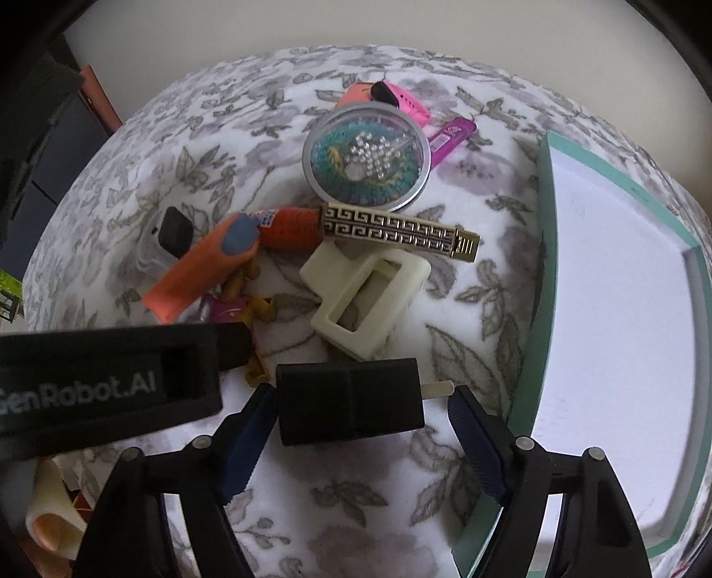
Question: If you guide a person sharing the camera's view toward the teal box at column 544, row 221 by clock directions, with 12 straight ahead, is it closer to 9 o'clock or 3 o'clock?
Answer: 3 o'clock

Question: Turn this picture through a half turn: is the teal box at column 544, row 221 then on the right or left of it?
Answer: left

